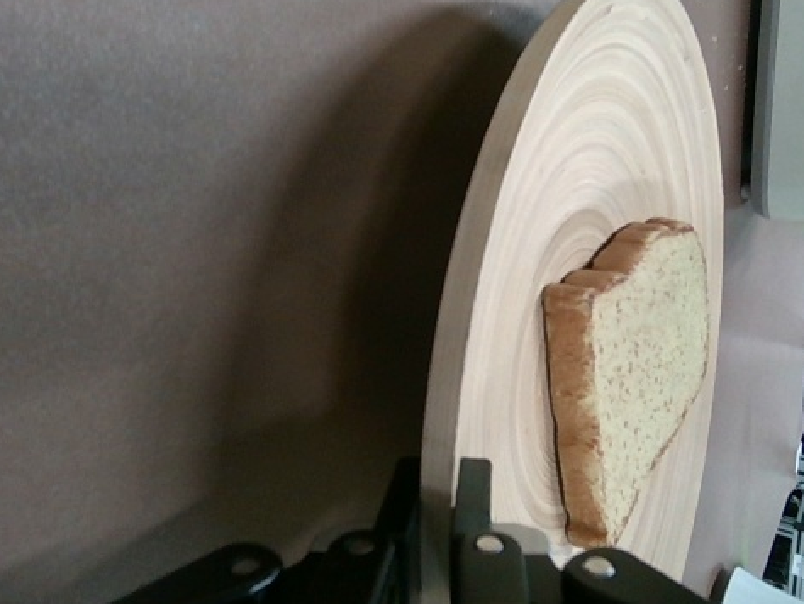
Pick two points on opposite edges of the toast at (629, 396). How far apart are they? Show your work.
True size ≈ 11.8 cm
Edge pixels: (620, 228), (636, 500)
Size in the image = √((636 - 620)² + (500 - 228)²) = 272 px
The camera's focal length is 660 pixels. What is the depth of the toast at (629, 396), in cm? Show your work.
Distance = focal length · true size / size in the image = 660 · 11.8 / 272 = 28.6 cm
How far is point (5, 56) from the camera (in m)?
0.11
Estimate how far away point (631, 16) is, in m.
0.23
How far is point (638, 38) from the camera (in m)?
0.24
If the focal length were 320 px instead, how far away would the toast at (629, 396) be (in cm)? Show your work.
Distance = focal length · true size / size in the image = 320 · 11.8 / 272 = 13.9 cm
